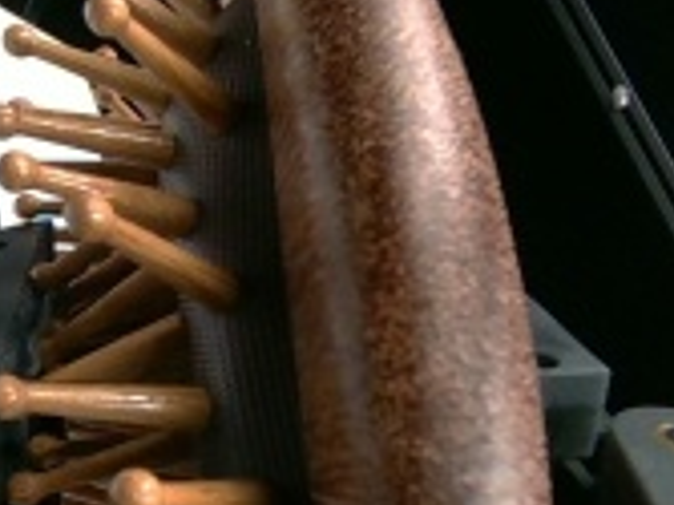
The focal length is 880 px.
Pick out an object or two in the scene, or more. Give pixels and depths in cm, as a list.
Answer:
- wooden bristle pins [98, 406]: 7.7 cm

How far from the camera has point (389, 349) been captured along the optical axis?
0.061 meters

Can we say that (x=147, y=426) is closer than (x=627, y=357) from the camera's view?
Yes

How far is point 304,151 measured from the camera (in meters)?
0.069

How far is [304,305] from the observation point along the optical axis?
2.58 inches

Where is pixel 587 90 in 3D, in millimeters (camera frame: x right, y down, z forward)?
(322, -213, 1270)

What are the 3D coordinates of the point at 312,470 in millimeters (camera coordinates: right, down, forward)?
(-2, 16, 63)

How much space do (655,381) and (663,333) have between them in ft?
0.204

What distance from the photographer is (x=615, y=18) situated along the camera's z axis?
127.1 centimetres

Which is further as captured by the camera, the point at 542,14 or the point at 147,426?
the point at 542,14

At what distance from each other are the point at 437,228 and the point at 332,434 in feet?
0.053

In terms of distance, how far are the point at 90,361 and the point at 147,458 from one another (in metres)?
0.012

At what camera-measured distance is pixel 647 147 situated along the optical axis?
4.053 ft

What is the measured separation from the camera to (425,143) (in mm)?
67

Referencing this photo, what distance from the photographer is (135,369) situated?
89 millimetres

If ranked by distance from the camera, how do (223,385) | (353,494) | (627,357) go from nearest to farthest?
(353,494) → (223,385) → (627,357)

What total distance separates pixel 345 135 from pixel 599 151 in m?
1.242

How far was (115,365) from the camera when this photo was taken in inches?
3.47
